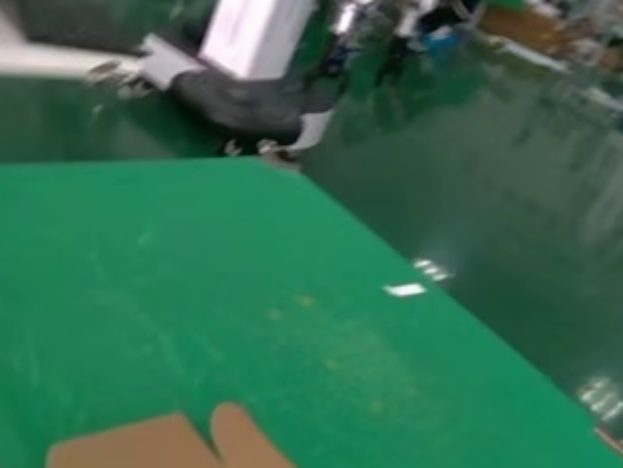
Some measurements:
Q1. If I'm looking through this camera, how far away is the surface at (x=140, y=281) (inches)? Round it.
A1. 30 inches from the camera.

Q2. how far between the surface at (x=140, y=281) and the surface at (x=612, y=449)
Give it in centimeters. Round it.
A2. 50 centimeters

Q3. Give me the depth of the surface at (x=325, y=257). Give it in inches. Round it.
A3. The camera is 37 inches from the surface at (x=325, y=257).

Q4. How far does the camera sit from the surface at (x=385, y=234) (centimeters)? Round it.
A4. Looks like 265 centimeters.

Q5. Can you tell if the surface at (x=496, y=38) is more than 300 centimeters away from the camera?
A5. Yes

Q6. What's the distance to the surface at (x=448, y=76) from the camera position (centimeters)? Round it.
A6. Maybe 510 centimeters.

